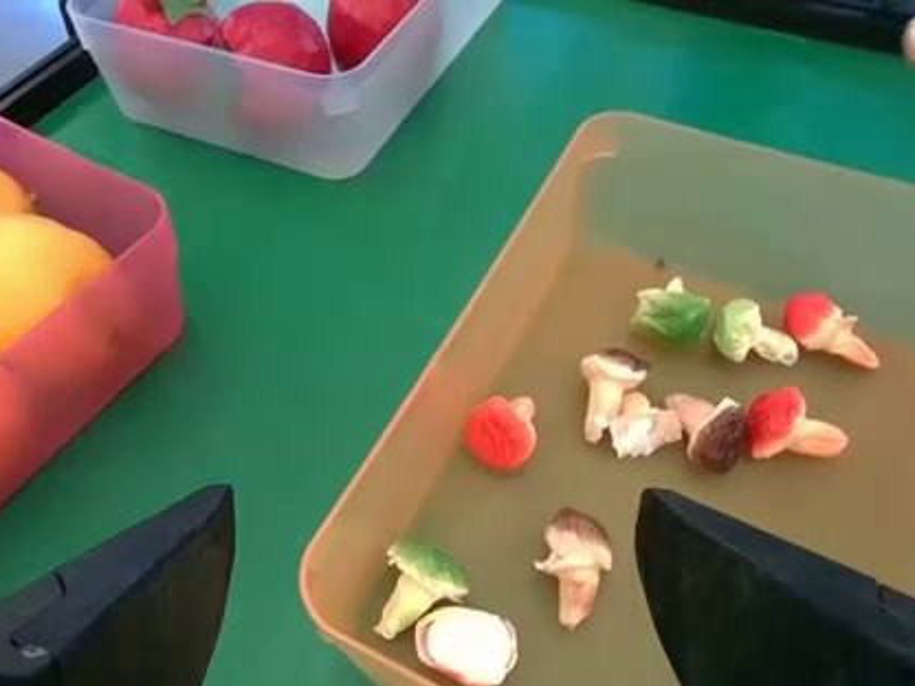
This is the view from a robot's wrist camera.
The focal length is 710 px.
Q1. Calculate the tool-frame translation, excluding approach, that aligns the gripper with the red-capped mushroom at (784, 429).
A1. The alignment correction needed for the red-capped mushroom at (784, 429) in the end effector's frame is 15.2 cm to the right and 4.6 cm down.

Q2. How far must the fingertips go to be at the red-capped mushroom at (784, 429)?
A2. I estimate 22.0 cm.

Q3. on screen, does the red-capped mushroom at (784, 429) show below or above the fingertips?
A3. In the picture, the red-capped mushroom at (784, 429) is above the fingertips.

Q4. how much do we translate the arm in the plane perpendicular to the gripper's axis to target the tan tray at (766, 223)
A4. 16.5 cm to the right and 2.4 cm up in the gripper's frame.

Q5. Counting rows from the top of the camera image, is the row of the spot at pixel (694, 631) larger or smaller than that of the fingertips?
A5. The row number is larger for the spot at pixel (694, 631).

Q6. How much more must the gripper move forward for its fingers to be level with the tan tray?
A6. Close to 21.3 cm.

